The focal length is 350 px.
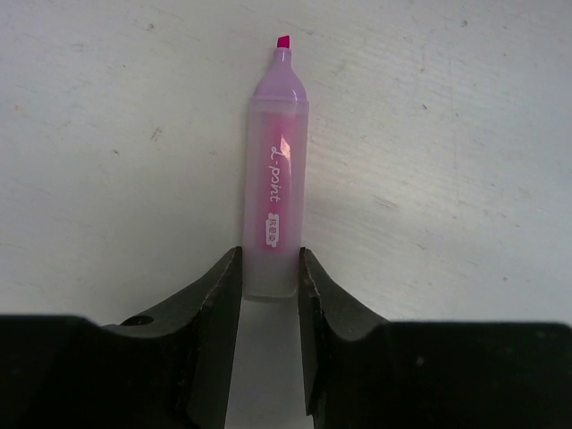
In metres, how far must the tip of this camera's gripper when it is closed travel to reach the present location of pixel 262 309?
0.023

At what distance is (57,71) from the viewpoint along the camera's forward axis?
14.7 centimetres

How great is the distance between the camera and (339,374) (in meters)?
0.051

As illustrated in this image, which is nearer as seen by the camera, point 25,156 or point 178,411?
point 178,411

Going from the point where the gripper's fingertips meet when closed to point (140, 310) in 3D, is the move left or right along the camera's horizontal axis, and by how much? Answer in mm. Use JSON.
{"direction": "left", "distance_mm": 57}

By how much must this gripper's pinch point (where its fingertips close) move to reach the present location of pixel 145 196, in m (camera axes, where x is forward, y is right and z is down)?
(0.001, -0.054, -0.027)

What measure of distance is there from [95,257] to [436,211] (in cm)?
14.9

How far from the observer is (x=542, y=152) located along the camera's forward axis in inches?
5.82

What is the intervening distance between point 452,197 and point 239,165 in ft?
0.302

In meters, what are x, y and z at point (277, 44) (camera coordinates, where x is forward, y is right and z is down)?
(0.143, -0.004, -0.072)

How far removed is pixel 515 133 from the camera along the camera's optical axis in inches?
5.80

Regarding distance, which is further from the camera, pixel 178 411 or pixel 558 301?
pixel 558 301

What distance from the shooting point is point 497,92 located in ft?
0.481

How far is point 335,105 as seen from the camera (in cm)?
14.7

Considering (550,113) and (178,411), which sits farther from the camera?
(550,113)

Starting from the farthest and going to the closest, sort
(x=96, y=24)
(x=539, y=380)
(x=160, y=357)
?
(x=96, y=24) > (x=160, y=357) > (x=539, y=380)

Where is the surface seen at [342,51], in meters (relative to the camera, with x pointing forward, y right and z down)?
(0.146, 0.024, -0.071)

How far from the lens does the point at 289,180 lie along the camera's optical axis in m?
0.136

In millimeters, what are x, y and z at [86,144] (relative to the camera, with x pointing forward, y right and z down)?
(149, -86, -32)

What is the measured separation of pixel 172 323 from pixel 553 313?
162mm

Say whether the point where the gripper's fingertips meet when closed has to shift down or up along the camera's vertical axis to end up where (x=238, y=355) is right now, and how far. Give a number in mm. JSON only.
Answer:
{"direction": "down", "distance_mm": 43}

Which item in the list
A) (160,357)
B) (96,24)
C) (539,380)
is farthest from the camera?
(96,24)

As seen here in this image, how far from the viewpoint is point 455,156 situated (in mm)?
148

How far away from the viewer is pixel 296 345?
0.153m

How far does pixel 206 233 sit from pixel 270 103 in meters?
0.060

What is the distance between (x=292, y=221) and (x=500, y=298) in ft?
0.321

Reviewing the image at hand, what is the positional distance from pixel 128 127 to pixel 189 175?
0.033 m
